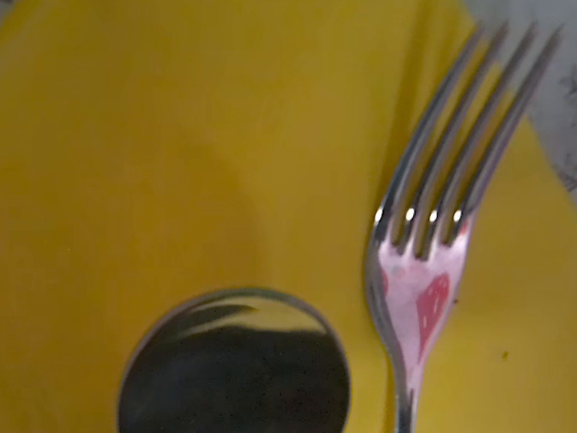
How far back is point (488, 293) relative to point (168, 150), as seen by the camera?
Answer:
Behind point (168, 150), at a greater camera distance, sits point (488, 293), by 32mm.
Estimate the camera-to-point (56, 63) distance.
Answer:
The range from the camera to point (56, 63) is 74mm.
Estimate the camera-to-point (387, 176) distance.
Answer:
From where the picture was taken, point (387, 176) is about 99mm away.
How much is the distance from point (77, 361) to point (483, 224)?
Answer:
A string stretched from point (77, 361) to point (483, 224) would measure 84mm.
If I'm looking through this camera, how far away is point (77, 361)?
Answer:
Measured from the camera, point (77, 361) is 83mm away.
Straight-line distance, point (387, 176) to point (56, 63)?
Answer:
Point (387, 176) and point (56, 63) are 59mm apart.
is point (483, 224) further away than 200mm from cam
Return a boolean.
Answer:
false
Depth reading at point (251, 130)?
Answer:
Relative to the camera, point (251, 130) sits at a depth of 87mm.
